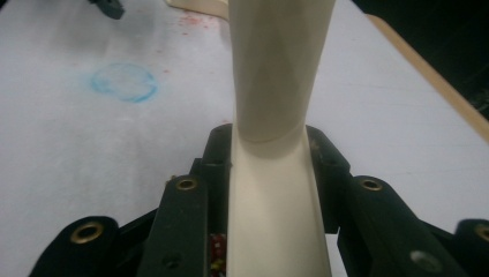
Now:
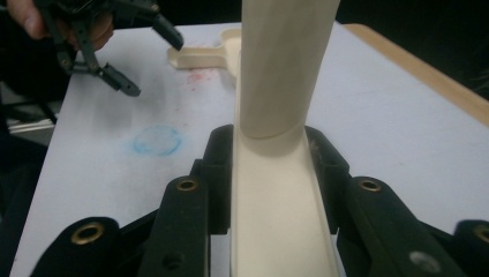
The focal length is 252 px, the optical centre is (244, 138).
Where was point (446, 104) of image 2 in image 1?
[458, 119]
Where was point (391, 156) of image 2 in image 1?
[399, 162]
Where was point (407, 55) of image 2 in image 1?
[422, 61]
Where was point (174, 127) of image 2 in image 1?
[151, 71]
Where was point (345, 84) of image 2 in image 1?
[358, 73]
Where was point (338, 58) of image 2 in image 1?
[354, 43]
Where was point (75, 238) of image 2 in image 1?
on the gripper
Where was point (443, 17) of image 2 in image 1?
[449, 38]
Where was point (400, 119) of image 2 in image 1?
[411, 124]
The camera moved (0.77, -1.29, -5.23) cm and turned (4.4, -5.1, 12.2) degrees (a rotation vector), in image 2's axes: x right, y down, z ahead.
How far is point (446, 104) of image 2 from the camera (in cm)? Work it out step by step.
Same point in image 1: (458, 119)
Lens distortion: small
Without the rotation = (458, 119) rotated by (-4.4, 5.1, -12.2) degrees = (489, 87)
Shift in x = 489 − 446 = 43 px
Pixels from centre = 489 − 244 = 245 px
Depth = (focal length × move right − pixels from centre × move ahead) ÷ shift = (252 × 0.77 − 245 × (-5.23)) ÷ 43 = (194.04 − (-1281.35)) ÷ 43 = 1475.39 ÷ 43 = 34.3 cm
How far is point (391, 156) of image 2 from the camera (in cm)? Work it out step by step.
Same point in image 1: (399, 162)
Lens distortion: small
Without the rotation = (399, 162) rotated by (-4.4, 5.1, -12.2) degrees = (436, 145)
Shift in x = 436 − 391 = 45 px
Pixels from centre = 436 − 244 = 192 px
Depth = (focal length × move right − pixels from centre × move ahead) ÷ shift = (252 × 0.77 − 192 × (-5.23)) ÷ 45 = (194.04 − (-1004.16)) ÷ 45 = 1198.2 ÷ 45 = 26.6 cm
